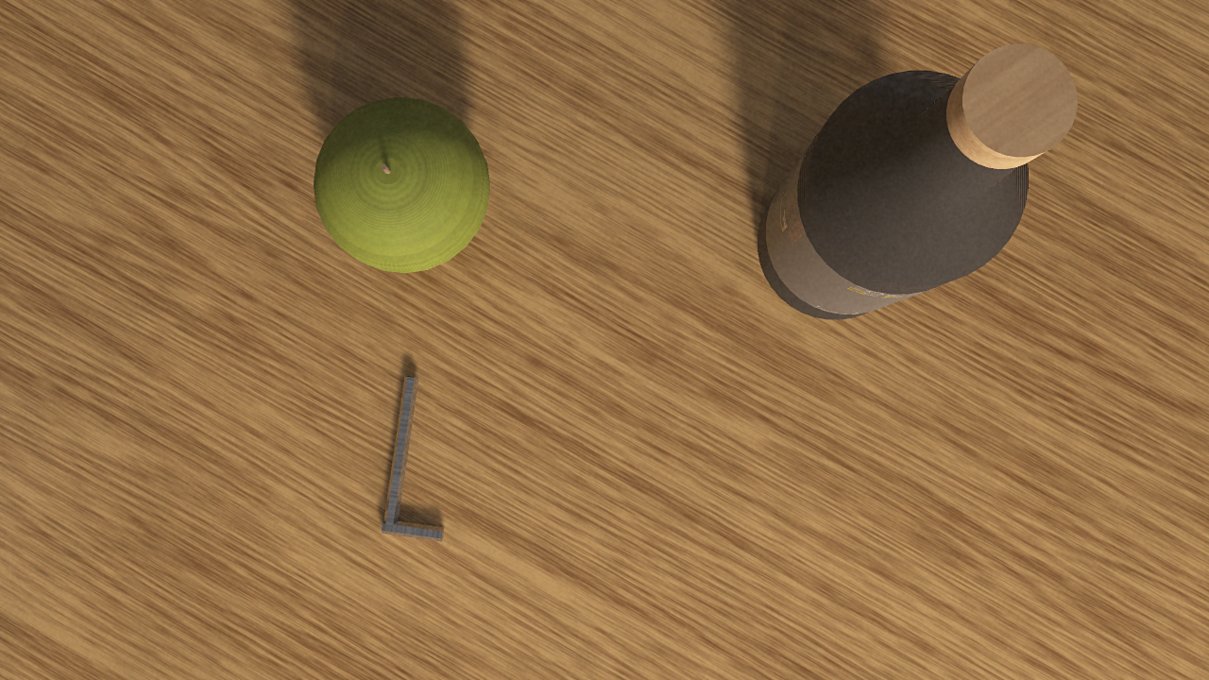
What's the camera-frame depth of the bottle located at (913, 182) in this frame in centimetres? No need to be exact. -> 40 cm
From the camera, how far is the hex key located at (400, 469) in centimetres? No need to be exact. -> 63 cm
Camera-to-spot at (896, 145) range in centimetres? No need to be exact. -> 41 cm
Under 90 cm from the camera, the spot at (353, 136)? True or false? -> True
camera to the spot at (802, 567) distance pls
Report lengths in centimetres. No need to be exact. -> 63 cm
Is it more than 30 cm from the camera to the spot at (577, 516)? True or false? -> True
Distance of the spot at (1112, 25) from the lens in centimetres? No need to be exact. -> 64 cm
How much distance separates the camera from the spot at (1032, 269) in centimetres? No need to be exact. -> 64 cm
